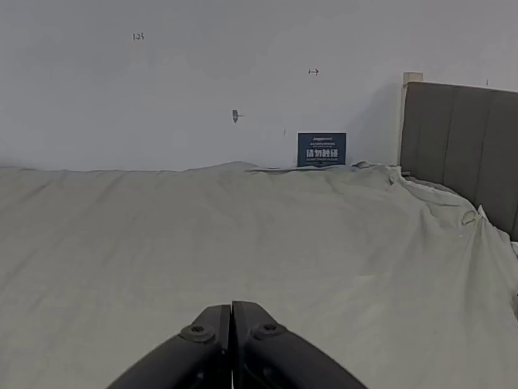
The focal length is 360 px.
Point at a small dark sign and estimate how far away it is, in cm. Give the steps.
Location: (315, 148)
Edge pixels: (297, 149), (345, 149)
Apparent size = 345 - 297 = 48 px
Real size: about 17.6 cm
Depth = focal length * real size / apparent size = 360 * 17.6 / 48 = 132.0 cm
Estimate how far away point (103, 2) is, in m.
1.154
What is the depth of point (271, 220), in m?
0.758
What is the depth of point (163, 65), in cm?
120.5
